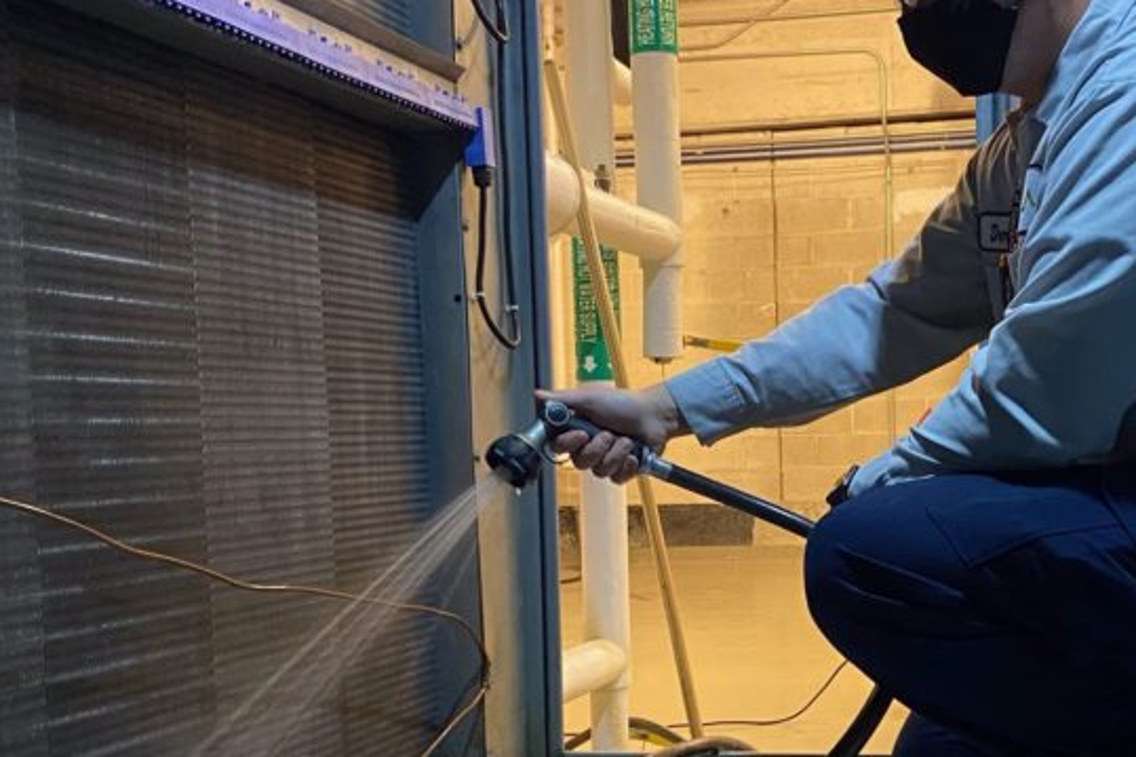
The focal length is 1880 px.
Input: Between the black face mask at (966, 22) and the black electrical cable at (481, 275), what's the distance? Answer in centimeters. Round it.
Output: 70 centimeters
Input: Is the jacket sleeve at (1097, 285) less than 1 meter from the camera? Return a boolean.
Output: false
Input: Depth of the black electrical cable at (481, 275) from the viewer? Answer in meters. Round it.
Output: 2.05 meters
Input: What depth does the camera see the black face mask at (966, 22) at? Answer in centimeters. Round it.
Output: 157 centimeters
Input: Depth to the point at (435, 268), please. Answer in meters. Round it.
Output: 2.02 meters
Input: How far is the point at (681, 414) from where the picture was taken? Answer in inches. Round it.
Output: 67 inches
